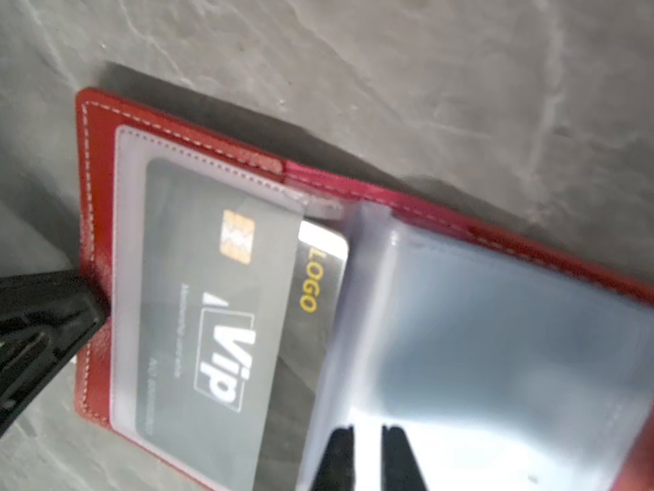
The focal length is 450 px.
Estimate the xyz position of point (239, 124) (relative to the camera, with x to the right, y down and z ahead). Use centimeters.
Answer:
(-2.1, -2.8, 11.1)

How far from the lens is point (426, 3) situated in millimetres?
85

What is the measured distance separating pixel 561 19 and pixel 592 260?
0.153ft

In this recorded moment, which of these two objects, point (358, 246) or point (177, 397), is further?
point (177, 397)

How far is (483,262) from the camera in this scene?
9.4cm

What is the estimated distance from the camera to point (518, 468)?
108 millimetres

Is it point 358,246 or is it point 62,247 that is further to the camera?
point 62,247

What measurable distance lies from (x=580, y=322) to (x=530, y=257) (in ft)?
0.050

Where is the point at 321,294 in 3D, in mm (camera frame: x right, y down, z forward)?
(0, 10, 108)

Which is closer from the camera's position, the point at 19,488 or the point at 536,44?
the point at 536,44

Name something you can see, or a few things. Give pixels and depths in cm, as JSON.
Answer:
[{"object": "black card", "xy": [220, 319], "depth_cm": 12.2}]

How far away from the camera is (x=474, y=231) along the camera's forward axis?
0.318ft

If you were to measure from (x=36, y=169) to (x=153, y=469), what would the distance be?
10.2 centimetres

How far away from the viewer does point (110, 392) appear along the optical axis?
0.506ft

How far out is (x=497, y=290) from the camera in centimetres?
9.5

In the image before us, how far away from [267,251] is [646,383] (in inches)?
3.34

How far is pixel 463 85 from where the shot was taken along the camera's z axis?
8.9 centimetres

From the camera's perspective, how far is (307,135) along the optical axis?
105mm
